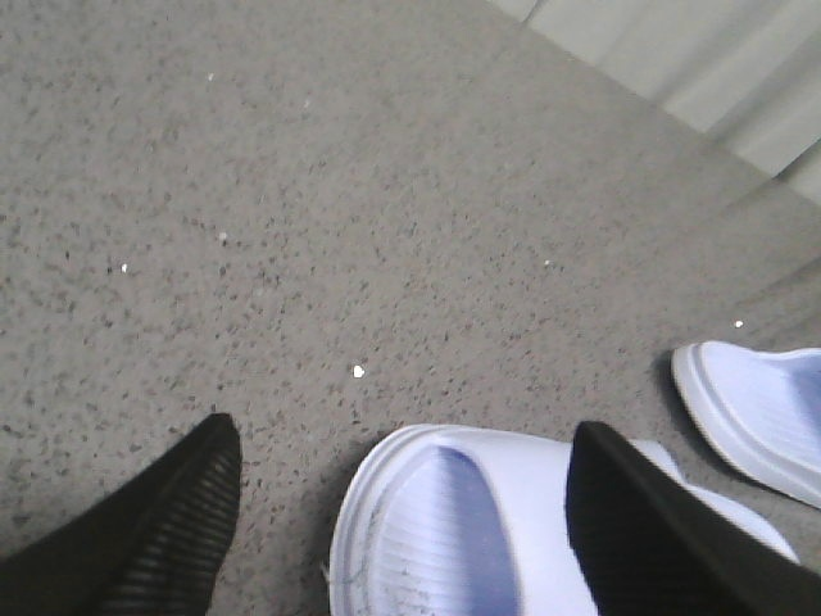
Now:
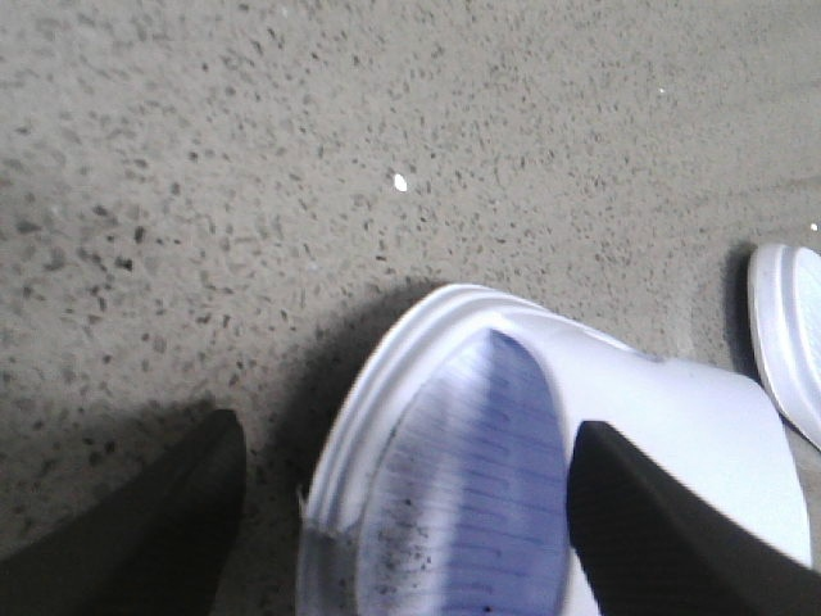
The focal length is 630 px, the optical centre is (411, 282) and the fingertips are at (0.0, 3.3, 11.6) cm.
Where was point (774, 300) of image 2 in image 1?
[697, 387]
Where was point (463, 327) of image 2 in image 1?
[413, 448]
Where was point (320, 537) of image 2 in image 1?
[341, 588]
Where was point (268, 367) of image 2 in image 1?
[293, 508]
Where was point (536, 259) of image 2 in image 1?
[478, 400]
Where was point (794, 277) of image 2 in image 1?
[705, 365]
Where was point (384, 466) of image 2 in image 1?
[376, 544]
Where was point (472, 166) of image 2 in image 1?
[408, 348]
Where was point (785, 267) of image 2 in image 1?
[697, 360]
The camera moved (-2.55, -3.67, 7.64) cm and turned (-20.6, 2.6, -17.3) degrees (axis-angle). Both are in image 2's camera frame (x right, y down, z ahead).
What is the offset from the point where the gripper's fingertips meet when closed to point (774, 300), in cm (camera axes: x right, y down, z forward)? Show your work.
Same point in image 1: (697, 387)
Lens distortion: small
Corrected for the turn = (697, 387) rotated by (20.6, -2.6, 17.3) degrees = (650, 236)
Shift in x = 650 - 774 = -124 px
Pixels from centre = 650 - 411 = 239 px
Depth = (focal length * move right - pixels from centre * move ahead) / shift = (630 * (-2.55) - 239 * 7.64) / (-124) = (-1606.5 - 1825.96) / (-124) = -3432.46 / (-124) = 27.7 cm
Right of the camera: about 15.7 cm
Down from the camera: about 0.8 cm
From the fingertips = (right, down, depth) - fingertips = (15.7, 0.8, 27.7) - (0.0, 3.3, 11.6) = (15.7, -2.5, 16.1) cm
Would closing now pinch that exact spot? no
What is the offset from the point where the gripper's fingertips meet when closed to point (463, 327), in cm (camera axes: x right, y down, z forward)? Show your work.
Same point in image 1: (413, 448)
Lens distortion: small
Corrected for the turn = (413, 448) rotated by (20.6, -2.6, 17.3) degrees = (370, 210)
Shift in y = 210 - 327 = -117 px
Pixels from centre = 210 - 282 = -72 px
Depth = (focal length * move down - pixels from centre * move ahead) / shift = (630 * (-3.67) - (-72) * 7.64) / (-117) = (-2312.1 - (-550.08)) / (-117) = -1762.02 / (-117) = 15.1 cm
Right of the camera = (x - centre x) * depth / focal length = (463 - 411) * 15.1 / 630 = 1.2 cm
Down from the camera = (y - centre y) * depth / focal length = (327 - 282) * 15.1 / 630 = 1.1 cm
From the fingertips = (right, down, depth) - fingertips = (1.2, 1.1, 15.1) - (0.0, 3.3, 11.6) = (1.2, -2.2, 3.5) cm
Would closing now pinch that exact spot? no
